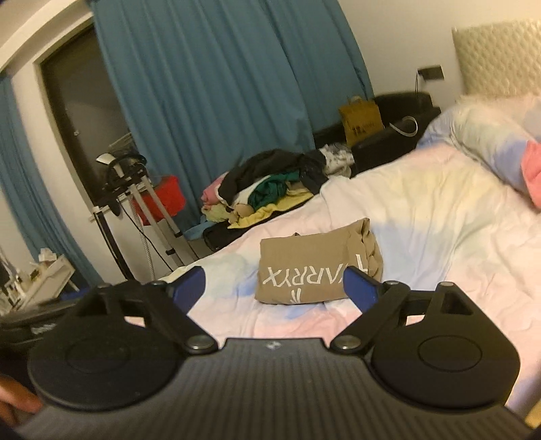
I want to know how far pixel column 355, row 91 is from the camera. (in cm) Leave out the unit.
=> 170.0
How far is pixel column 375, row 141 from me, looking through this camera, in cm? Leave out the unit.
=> 108.8
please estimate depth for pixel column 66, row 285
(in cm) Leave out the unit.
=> 140.4
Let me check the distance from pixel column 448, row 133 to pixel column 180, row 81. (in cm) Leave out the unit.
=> 151.6
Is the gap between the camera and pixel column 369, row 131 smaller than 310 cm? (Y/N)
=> Y.
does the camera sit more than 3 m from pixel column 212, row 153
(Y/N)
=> N.
